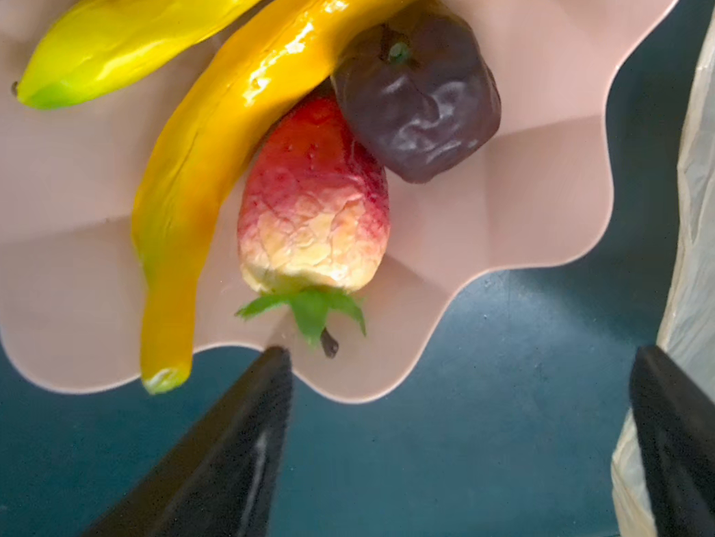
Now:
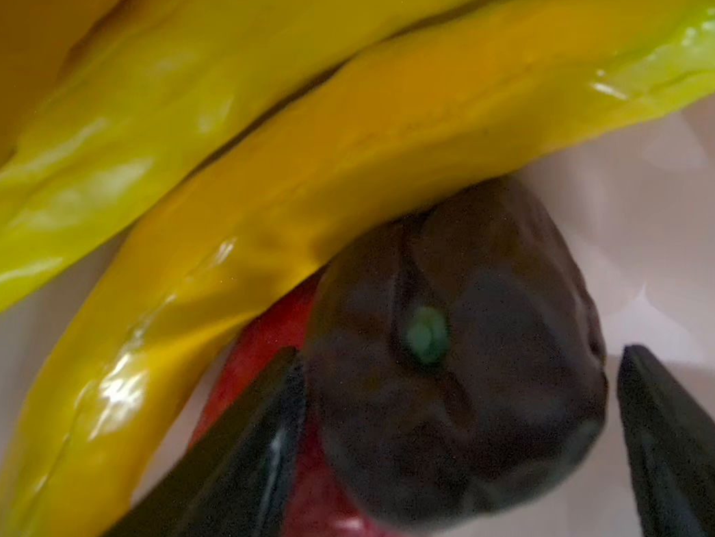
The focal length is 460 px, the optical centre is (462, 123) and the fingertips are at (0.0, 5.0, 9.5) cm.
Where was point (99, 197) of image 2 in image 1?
[221, 1]
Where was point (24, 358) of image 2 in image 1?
[143, 138]
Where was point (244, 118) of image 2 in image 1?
out of view
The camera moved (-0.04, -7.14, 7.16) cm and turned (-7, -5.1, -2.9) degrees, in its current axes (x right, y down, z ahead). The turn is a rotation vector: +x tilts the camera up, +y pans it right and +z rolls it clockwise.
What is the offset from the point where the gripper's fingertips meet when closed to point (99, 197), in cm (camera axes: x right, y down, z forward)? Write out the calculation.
Same point in image 1: (221, 1)
Lens distortion: small
Corrected for the turn = (221, 1) rotated by (7, 5.1, 2.9) degrees = (270, -66)
Parallax in y = -66 - 197 = -263 px
Pixels from centre = -66 - 123 = -189 px
Depth = (focal length * move down - pixels from centre * move ahead) / parallax = (460 * (-7.14) - (-189) * 7.16) / (-263) = (-3284.4 - (-1353.24)) / (-263) = -1931.16 / (-263) = 7.3 cm
Right of the camera = (x - centre x) * depth / focal length = (99 - 462) * 7.3 / 460 = -5.8 cm
Down from the camera = (y - centre y) * depth / focal length = (197 - 123) * 7.3 / 460 = 1.2 cm
From the fingertips = (right, down, depth) - fingertips = (-5.8, 1.2, 7.3) - (0.0, 5.0, 9.5) = (-5.8, -3.8, -2.2) cm
If I closed now, would that point be between the fingertips? no
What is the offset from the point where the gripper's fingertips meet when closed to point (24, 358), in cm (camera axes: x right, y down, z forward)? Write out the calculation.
Same point in image 1: (143, 138)
Lens distortion: small
Corrected for the turn = (143, 138) rotated by (7, 5.1, 2.9) degrees = (200, 68)
Parallax in y = 68 - 358 = -290 px
Pixels from centre = 68 - 123 = -55 px
Depth = (focal length * move down - pixels from centre * move ahead) / parallax = (460 * (-7.14) - (-55) * 7.16) / (-290) = (-3284.4 - (-393.8)) / (-290) = -2890.6 / (-290) = 10.0 cm
Right of the camera ≈ -9.5 cm
Down from the camera ≈ 4.8 cm
From the fingertips = (right, down, depth) - fingertips = (-9.5, 4.8, 10.0) - (0.0, 5.0, 9.5) = (-9.5, -0.2, 0.5) cm
If I closed now, would that point be between the fingertips? no
